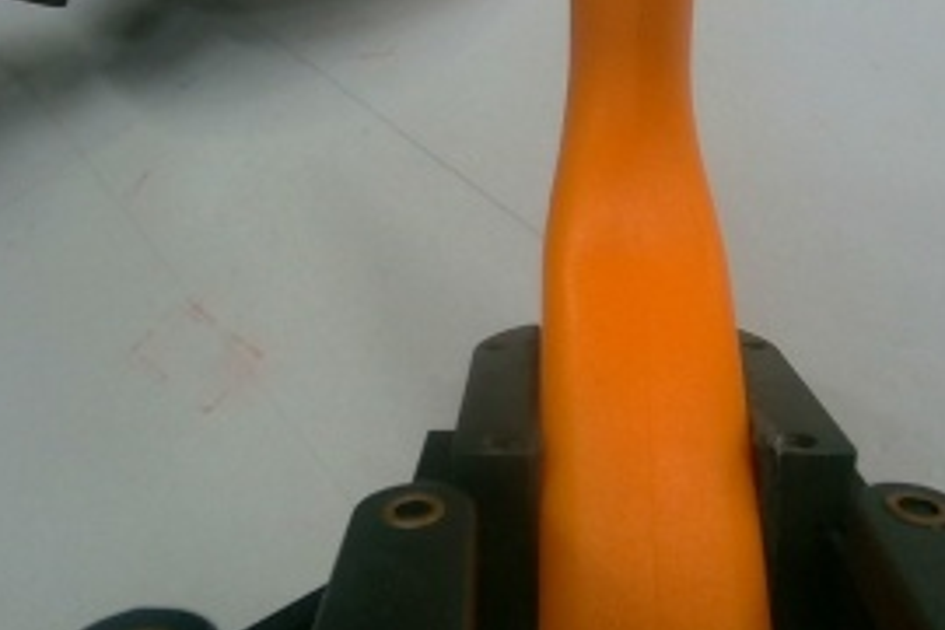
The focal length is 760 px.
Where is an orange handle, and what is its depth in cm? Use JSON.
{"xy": [652, 621], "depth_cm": 7.2}
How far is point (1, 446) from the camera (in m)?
0.230
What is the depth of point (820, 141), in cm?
23.0
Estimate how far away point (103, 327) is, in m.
0.249
